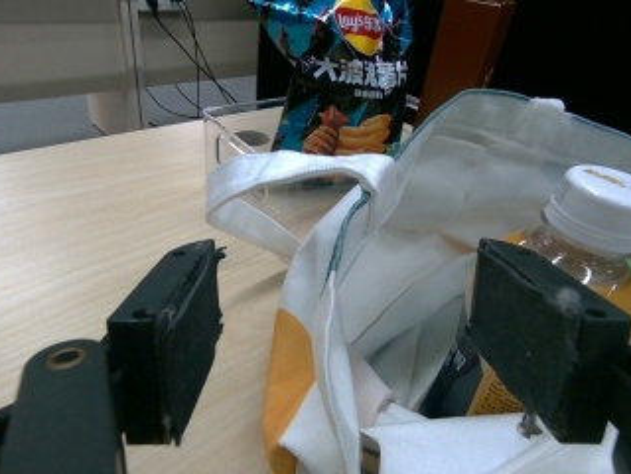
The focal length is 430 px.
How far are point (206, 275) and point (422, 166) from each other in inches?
9.14

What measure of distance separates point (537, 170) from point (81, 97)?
2457 millimetres

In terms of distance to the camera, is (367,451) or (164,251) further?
(164,251)

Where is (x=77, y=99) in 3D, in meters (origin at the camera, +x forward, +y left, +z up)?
(2.251, 1.263, 0.729)

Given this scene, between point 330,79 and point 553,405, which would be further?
point 330,79

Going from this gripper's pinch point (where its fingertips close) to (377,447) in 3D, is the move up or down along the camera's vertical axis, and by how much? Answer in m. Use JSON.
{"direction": "down", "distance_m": 0.071}

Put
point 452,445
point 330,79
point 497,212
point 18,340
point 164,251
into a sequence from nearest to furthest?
point 452,445 < point 18,340 < point 497,212 < point 164,251 < point 330,79

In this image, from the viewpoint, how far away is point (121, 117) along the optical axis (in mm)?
1795

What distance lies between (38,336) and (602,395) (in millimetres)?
297

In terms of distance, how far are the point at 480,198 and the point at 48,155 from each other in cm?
43.8

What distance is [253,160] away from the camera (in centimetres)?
20.4

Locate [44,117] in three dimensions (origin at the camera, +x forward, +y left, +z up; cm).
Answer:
(210.0, 134.7, 59.3)

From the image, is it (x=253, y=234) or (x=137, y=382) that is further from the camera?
(x=253, y=234)

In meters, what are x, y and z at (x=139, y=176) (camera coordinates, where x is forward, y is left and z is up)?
(0.442, 0.183, 0.062)

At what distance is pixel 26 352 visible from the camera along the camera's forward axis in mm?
253

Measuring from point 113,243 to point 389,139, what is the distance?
268mm

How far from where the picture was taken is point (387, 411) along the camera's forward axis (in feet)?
0.635

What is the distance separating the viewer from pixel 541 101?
0.885ft

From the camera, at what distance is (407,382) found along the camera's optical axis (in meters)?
0.263

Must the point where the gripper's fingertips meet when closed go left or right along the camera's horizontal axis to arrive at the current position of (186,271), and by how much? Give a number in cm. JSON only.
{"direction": "left", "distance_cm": 3.3}

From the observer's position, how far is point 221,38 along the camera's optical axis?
1.718 metres

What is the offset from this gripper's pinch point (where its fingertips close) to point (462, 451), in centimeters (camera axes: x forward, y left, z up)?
(4.1, -4.5, -7.0)

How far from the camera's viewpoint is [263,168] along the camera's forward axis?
0.198 m

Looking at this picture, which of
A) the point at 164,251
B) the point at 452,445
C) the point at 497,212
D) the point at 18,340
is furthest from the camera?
the point at 164,251

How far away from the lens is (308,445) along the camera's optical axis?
0.155 metres

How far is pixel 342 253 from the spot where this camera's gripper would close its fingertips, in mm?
55

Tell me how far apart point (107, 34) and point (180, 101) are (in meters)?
0.557
